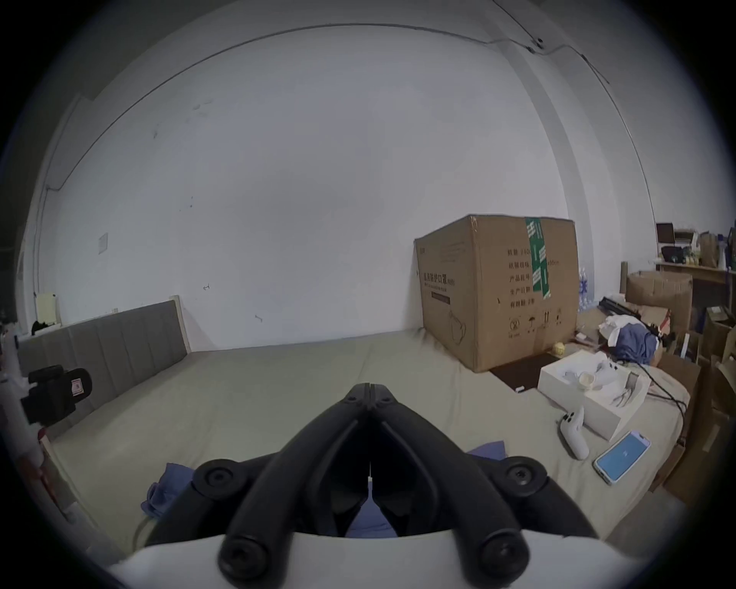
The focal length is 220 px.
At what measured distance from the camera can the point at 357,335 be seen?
1.21 metres

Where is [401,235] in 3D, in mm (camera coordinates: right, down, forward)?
(184, -327, 1166)

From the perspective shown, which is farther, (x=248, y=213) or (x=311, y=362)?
(x=248, y=213)

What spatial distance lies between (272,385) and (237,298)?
2.238ft

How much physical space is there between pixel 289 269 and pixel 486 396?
107.1 cm

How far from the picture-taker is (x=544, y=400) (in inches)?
15.41

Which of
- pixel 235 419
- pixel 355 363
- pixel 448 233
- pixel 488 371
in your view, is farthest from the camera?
pixel 355 363

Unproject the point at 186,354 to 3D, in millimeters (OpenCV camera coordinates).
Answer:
(-1174, 386, 1059)

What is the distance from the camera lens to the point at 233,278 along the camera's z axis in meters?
1.11

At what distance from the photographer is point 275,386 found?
67.1 cm

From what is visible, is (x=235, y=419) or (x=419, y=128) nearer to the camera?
(x=235, y=419)

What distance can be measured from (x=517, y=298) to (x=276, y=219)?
3.900 feet

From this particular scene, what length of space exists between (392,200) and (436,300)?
605 mm

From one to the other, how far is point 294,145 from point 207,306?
1.11 meters

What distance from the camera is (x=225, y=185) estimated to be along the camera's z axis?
3.408 ft

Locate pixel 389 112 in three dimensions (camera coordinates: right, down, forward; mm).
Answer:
(139, -1158, 1066)

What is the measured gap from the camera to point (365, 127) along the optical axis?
42.22 inches

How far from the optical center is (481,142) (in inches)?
44.16

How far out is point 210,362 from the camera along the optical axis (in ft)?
2.97

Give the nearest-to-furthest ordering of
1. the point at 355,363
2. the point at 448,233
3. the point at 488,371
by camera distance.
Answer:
the point at 488,371 → the point at 448,233 → the point at 355,363

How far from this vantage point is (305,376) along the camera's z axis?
2.438 ft

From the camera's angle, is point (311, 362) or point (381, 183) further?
point (381, 183)

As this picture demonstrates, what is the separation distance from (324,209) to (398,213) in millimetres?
410
